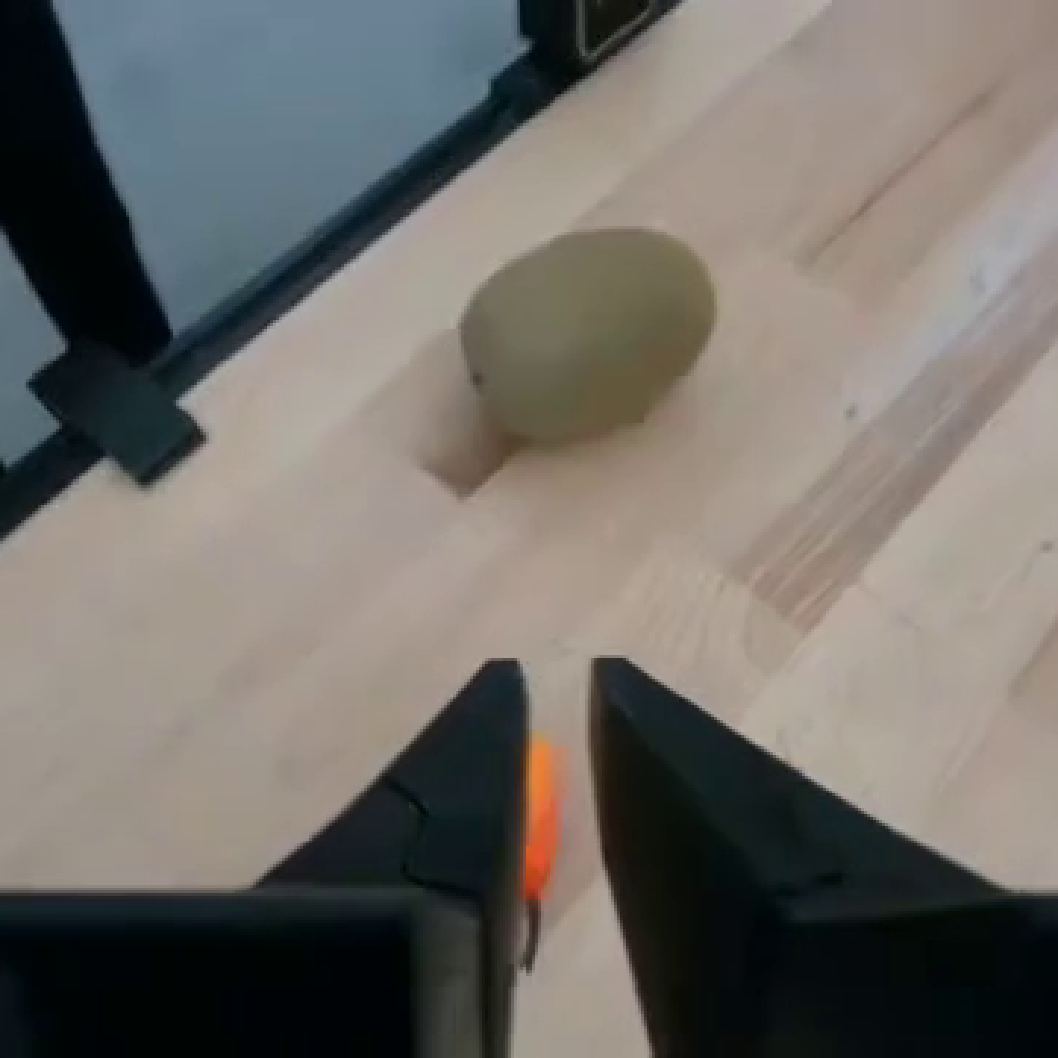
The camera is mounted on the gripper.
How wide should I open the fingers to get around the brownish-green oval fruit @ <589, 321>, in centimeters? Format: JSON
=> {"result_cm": 7.1}
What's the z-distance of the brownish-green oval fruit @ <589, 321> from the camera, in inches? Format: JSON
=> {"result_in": 9.8}
